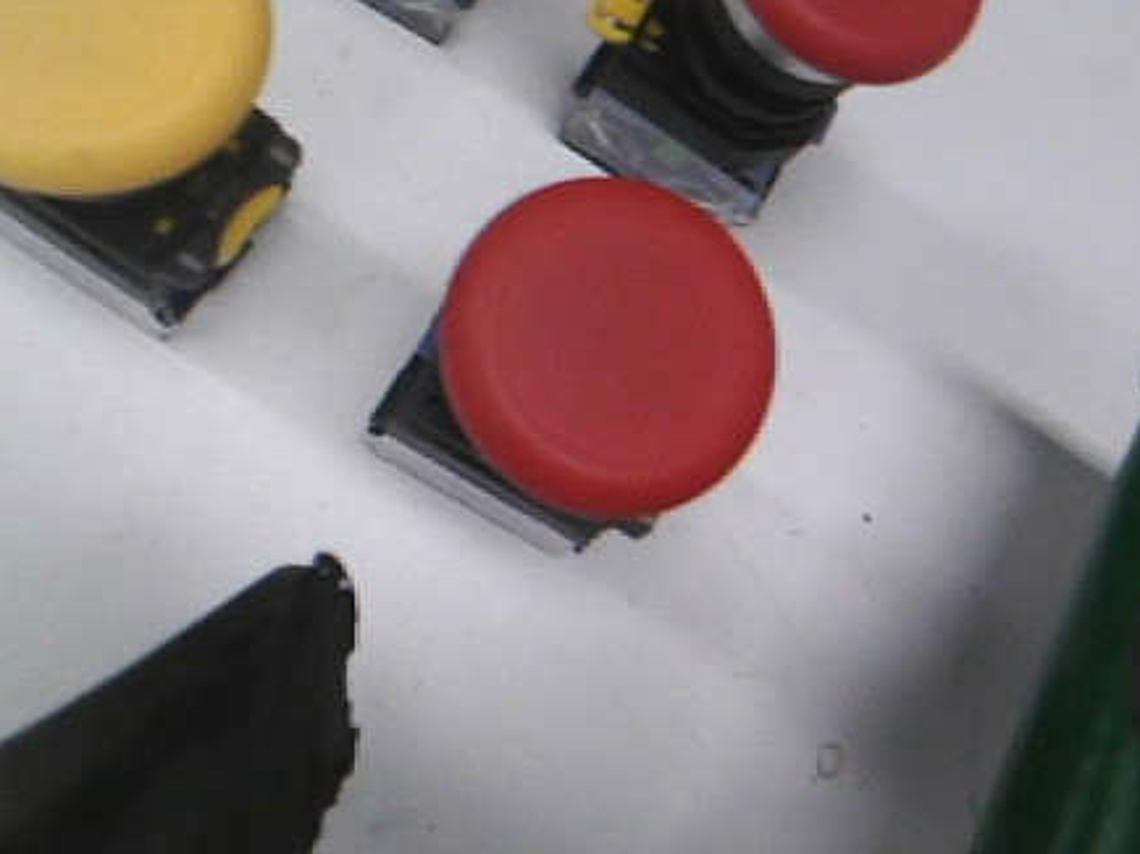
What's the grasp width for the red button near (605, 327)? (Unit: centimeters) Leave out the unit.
3.8
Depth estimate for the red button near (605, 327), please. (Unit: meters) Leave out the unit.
0.142
